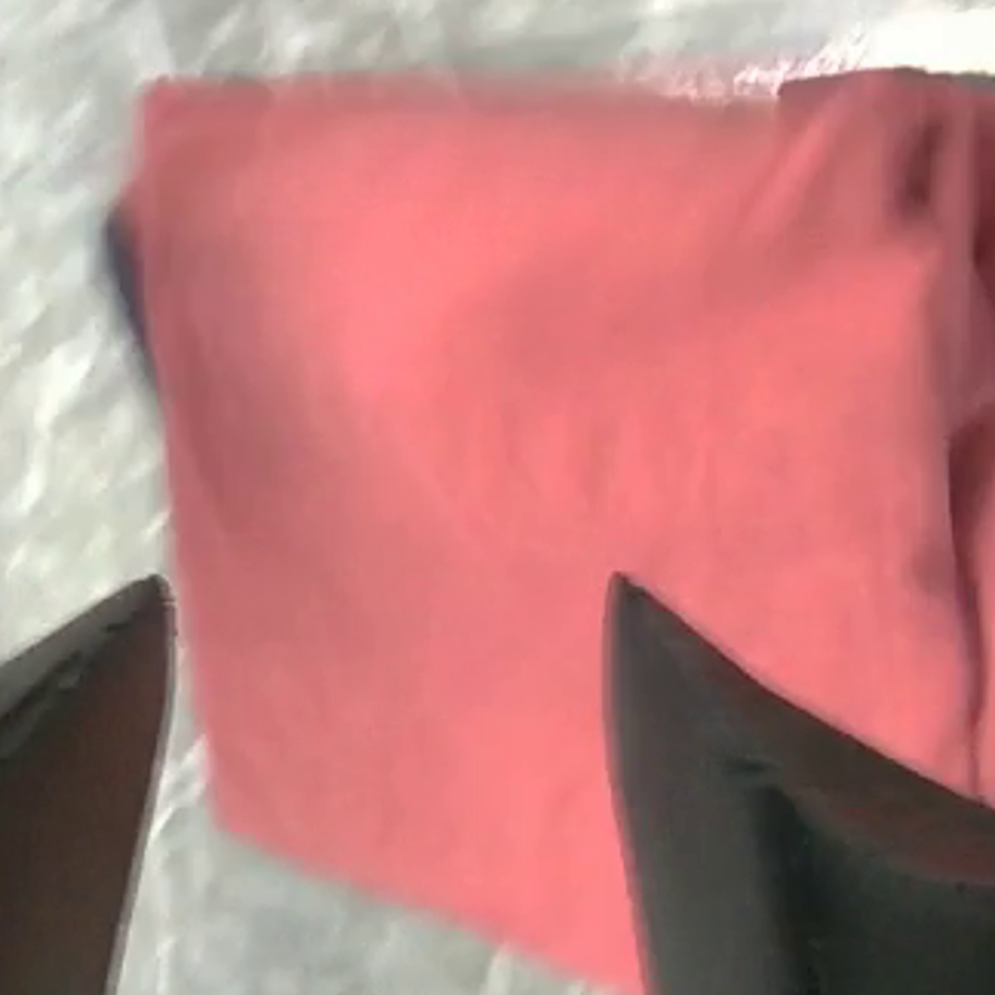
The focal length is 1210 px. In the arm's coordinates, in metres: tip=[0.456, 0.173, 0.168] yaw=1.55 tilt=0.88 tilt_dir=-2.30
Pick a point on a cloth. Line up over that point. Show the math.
Cloth: pixel (502, 348)
Where the gripper would land: (812, 401)
Error right in the image ≈ -0.073 m
Error up in the image ≈ -0.003 m
Image right, in the arm's axes = (cos(yaw), sin(yaw)) = (cos(1.55), sin(1.55)) = (0.021, 1.000)
Image up, in the arm's axes = (-sin(yaw), cos(yaw)) = (-1.000, 0.021)
Move = error right · image right + error up · image up = -0.073 · (0.021, 1.000) + (-0.003) · (-1.000, 0.021) = (0.001, -0.073) m
Target = tip + move = (0.456, 0.173) + (0.001, -0.073) = (0.457, 0.100) m
Distance to move = √(0.001² + (-0.073)²) = 0.073 m
Lined up before moving (within 0.02 m)? 0.073 ≥ 0.02, so no
